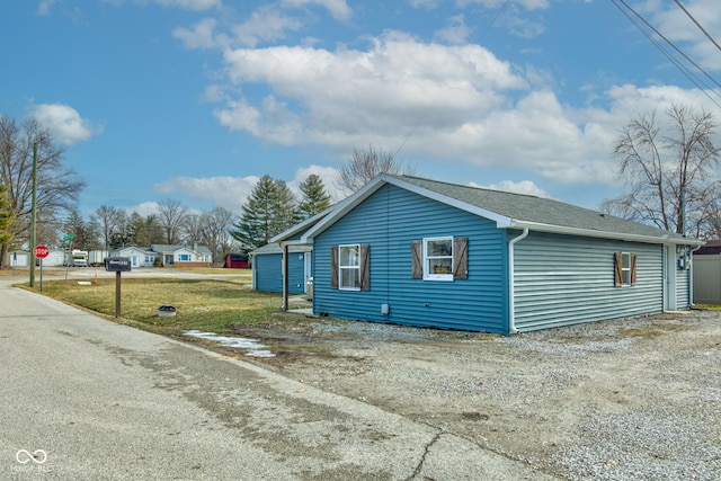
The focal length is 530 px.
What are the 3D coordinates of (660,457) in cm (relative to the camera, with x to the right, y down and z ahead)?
(230, 167, 405)

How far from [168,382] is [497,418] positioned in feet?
12.8

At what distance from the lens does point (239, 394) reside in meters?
5.86

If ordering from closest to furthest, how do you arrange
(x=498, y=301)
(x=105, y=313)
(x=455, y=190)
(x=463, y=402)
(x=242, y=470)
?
(x=242, y=470) < (x=463, y=402) < (x=498, y=301) < (x=455, y=190) < (x=105, y=313)

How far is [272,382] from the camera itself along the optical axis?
649cm

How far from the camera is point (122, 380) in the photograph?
21.6 ft

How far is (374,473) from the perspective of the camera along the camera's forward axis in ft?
12.2

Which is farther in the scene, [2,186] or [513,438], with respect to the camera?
[2,186]

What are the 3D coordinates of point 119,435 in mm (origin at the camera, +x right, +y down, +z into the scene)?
(-2016, 1633, 4434)

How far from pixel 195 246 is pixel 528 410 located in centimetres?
7861

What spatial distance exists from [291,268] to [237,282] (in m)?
10.6

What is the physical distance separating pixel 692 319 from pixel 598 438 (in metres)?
11.9

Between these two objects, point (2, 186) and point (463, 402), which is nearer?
point (463, 402)

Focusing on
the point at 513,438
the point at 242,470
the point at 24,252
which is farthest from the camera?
the point at 24,252

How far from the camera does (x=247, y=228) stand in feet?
211

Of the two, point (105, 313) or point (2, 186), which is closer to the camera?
point (105, 313)

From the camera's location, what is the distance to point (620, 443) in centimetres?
439

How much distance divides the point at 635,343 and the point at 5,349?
36.5ft

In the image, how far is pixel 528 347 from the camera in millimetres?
9344

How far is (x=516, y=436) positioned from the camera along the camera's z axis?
4566mm

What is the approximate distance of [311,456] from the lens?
4.02 m

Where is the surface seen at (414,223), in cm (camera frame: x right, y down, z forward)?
(129, -41, 1274)

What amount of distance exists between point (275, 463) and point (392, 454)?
2.93 ft
